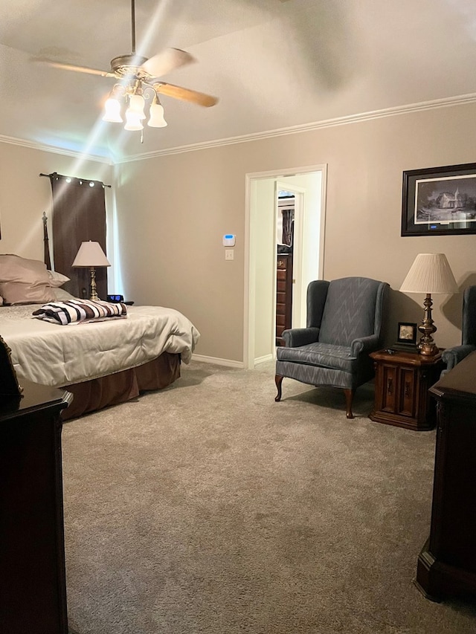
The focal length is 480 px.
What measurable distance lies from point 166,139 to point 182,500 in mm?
4209

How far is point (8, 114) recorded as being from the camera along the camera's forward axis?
474 centimetres

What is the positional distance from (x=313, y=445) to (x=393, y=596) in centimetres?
137

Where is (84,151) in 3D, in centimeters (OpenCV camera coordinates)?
(-185, -199, 571)

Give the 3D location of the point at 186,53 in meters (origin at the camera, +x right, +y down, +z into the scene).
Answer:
(-0.29, -1.47, 2.65)

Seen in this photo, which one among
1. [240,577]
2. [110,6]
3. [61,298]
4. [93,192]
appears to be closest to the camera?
[240,577]

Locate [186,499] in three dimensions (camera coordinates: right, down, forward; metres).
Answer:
(-0.26, 0.91, 2.36)

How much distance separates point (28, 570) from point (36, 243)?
4683mm

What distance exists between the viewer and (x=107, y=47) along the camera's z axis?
3.78 meters

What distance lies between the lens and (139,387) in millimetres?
4078

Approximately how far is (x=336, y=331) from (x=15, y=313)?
274cm

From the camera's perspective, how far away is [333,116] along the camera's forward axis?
4.25 metres

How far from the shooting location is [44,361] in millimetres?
3180

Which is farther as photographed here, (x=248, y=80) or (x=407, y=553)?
(x=248, y=80)

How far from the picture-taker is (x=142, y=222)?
231 inches

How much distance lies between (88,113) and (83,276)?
1.85 metres

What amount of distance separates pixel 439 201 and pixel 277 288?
9.14 feet

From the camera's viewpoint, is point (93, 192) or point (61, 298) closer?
point (61, 298)

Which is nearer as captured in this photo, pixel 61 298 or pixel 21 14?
pixel 21 14

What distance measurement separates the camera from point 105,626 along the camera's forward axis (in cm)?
155

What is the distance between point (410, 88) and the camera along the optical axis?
3721 millimetres

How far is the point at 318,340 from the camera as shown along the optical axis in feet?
14.1

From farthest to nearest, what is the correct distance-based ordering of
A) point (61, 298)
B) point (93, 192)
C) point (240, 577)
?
point (93, 192) → point (61, 298) → point (240, 577)
